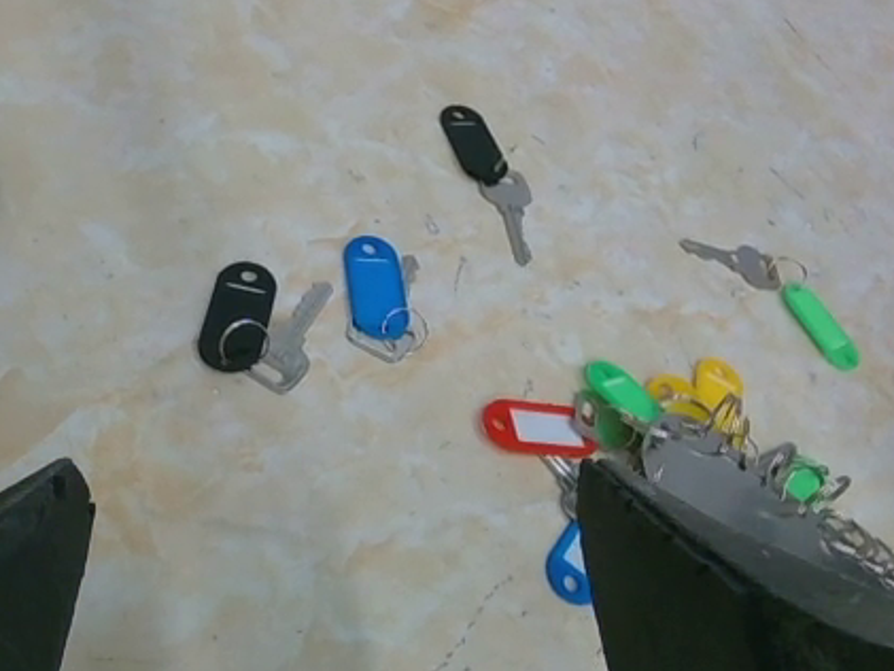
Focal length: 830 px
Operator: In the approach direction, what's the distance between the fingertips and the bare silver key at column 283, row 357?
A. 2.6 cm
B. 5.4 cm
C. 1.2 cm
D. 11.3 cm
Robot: D
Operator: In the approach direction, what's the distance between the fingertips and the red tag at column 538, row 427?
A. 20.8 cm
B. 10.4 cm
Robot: B
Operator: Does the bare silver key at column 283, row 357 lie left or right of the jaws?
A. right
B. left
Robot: B
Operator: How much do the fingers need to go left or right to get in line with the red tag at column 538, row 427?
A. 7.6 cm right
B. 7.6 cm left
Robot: A
